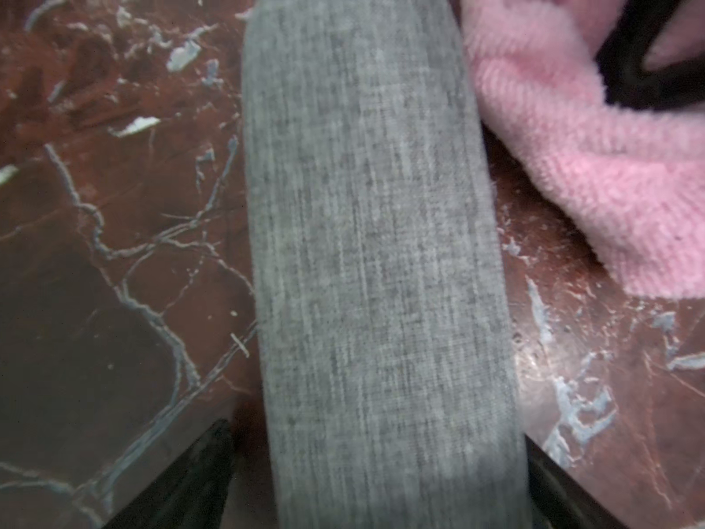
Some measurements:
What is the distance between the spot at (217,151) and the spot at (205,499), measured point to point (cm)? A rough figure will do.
10 cm.
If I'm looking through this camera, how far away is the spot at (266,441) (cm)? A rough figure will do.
10 cm.
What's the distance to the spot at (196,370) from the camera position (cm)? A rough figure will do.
10 cm.
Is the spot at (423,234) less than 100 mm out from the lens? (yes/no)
Yes.
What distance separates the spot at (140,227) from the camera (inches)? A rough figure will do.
4 in.
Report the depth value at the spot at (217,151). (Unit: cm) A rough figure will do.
10 cm.
